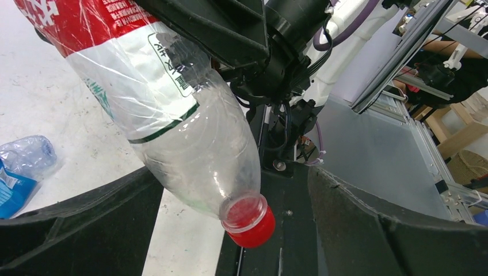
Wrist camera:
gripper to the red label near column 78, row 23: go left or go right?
Left
